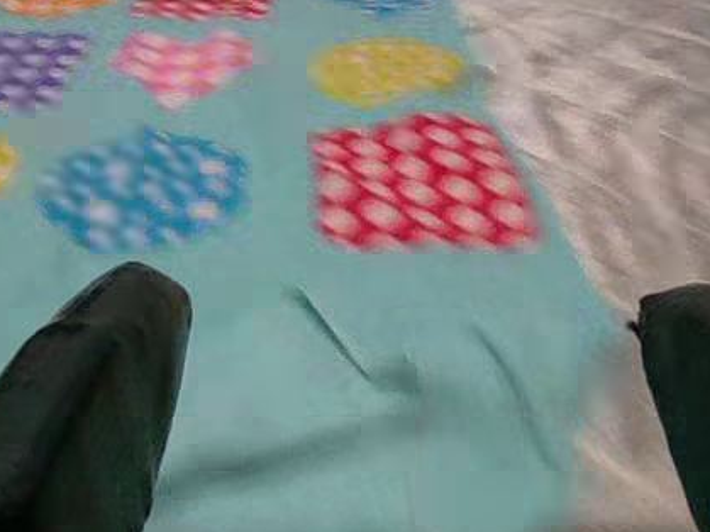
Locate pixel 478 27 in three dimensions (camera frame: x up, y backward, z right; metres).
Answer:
(0.227, -0.661, 0.118)

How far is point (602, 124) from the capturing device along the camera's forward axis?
0.53 m

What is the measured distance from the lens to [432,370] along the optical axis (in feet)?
1.04

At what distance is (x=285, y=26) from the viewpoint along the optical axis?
641 mm

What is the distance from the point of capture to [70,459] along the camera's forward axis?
0.06 m

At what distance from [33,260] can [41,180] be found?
0.08 metres

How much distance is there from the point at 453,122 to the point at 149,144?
21.5 cm

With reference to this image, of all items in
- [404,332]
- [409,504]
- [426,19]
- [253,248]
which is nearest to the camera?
[409,504]

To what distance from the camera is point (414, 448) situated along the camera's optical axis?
28.8 cm

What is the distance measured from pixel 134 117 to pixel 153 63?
92mm

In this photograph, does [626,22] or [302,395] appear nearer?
[302,395]

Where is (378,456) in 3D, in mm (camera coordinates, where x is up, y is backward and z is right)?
(-79, -285, 10)

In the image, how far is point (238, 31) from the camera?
62.7cm

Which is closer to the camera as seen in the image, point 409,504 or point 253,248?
point 409,504

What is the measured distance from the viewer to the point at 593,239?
41.8 cm

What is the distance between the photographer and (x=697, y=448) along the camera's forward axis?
0.09m

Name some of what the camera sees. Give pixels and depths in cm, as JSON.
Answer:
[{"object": "rumpled cloth", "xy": [327, 366], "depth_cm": 31.9}]

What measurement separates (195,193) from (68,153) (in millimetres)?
103
